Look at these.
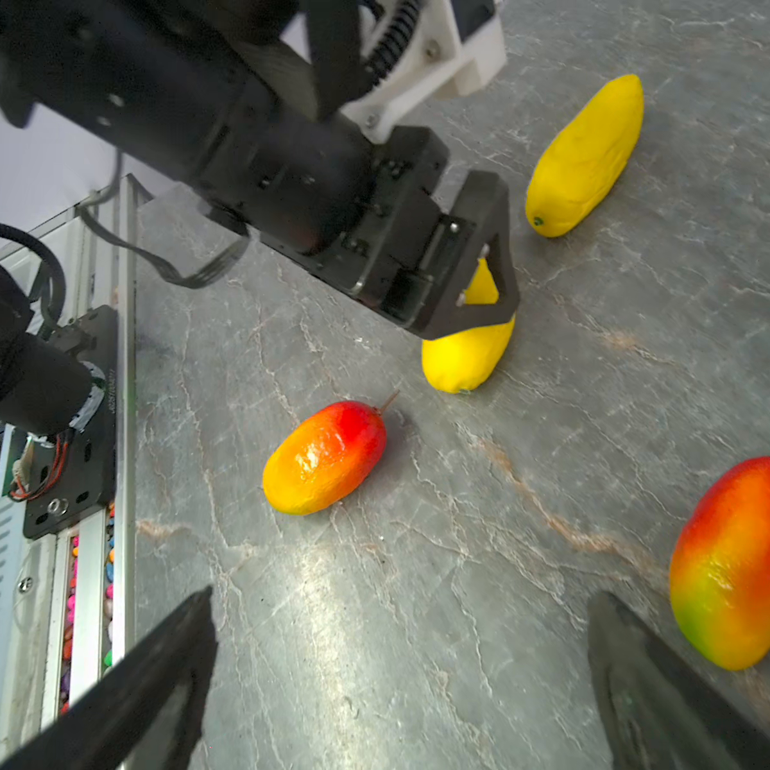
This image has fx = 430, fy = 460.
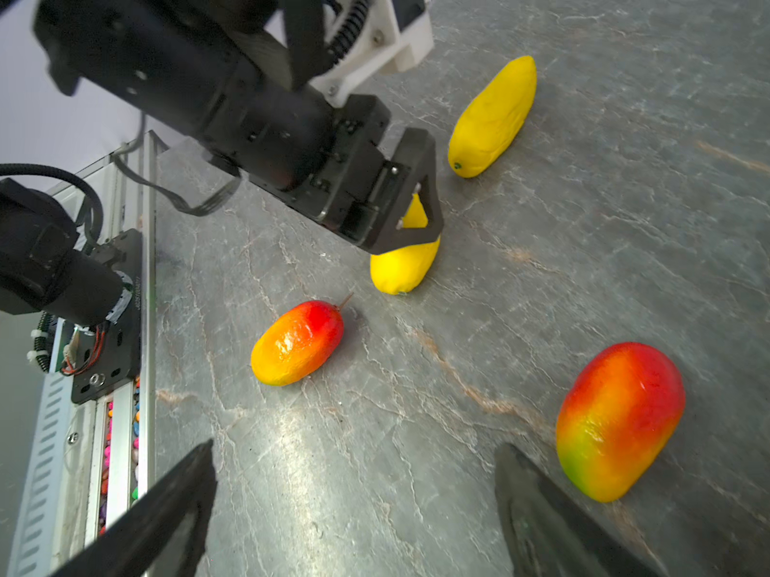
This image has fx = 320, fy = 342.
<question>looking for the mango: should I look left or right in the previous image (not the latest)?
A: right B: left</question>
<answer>A: right</answer>
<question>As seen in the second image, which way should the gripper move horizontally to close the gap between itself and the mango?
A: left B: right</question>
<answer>B: right</answer>
